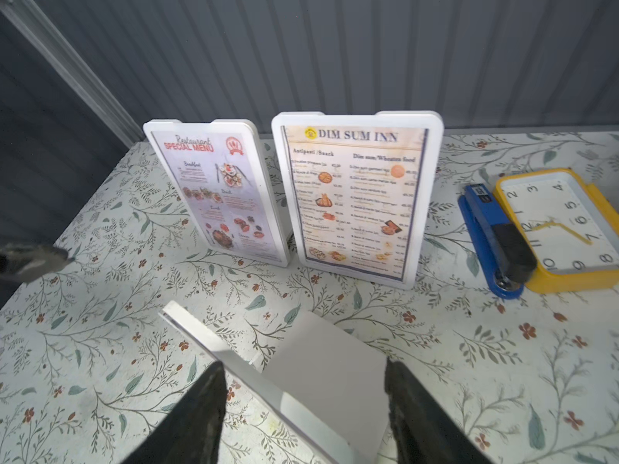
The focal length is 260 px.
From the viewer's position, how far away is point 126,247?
538 mm

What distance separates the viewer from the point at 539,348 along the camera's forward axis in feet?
0.962

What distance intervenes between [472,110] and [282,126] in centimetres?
41.1

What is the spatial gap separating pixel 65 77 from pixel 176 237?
491 mm

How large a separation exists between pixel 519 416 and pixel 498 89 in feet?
1.504

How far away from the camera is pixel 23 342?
1.547ft

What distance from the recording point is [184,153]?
34.1 centimetres

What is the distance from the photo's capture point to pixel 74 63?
0.621 m

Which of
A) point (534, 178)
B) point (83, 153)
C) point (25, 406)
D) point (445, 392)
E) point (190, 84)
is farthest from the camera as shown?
point (83, 153)

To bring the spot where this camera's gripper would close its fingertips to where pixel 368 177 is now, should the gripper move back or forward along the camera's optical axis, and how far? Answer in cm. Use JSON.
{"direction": "forward", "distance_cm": 18.3}

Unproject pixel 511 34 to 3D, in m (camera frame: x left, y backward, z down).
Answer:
(-0.303, -0.384, -0.275)

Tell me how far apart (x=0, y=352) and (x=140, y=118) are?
573 mm

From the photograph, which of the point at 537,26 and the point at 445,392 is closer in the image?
the point at 445,392

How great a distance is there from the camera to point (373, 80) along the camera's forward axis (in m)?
0.492

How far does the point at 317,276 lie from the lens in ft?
1.324

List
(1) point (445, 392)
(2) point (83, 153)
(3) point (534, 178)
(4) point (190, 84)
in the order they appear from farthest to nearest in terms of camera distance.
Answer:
(2) point (83, 153)
(4) point (190, 84)
(3) point (534, 178)
(1) point (445, 392)

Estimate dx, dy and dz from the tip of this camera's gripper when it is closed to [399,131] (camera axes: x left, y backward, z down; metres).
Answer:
(-0.082, -0.143, -0.136)

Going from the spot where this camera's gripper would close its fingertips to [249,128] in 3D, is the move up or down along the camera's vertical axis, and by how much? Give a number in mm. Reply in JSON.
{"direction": "up", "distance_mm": 154}

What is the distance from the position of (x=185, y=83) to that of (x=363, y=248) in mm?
560

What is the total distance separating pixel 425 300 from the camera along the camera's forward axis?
34.9cm

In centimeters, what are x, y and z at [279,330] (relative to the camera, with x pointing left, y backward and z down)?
(4.4, -37.5, 13.0)

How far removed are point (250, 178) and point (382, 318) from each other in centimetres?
24.3

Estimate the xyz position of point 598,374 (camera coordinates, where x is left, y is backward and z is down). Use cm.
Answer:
(-29.9, -27.1, 13.8)

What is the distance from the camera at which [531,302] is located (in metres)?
0.319

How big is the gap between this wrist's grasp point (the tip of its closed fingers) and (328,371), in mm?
264

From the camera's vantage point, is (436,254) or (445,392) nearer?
(445,392)

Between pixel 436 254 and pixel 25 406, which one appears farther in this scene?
pixel 25 406
